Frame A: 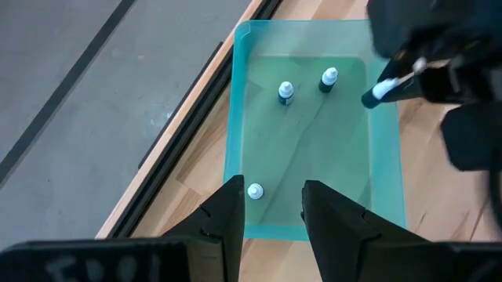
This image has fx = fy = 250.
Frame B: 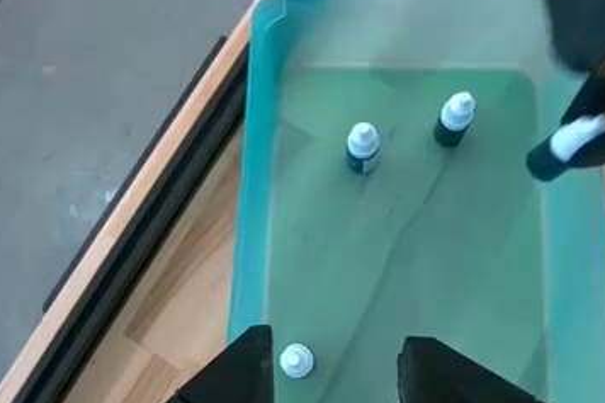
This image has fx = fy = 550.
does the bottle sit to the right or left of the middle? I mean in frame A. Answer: Right.
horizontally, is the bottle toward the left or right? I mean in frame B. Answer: Right.
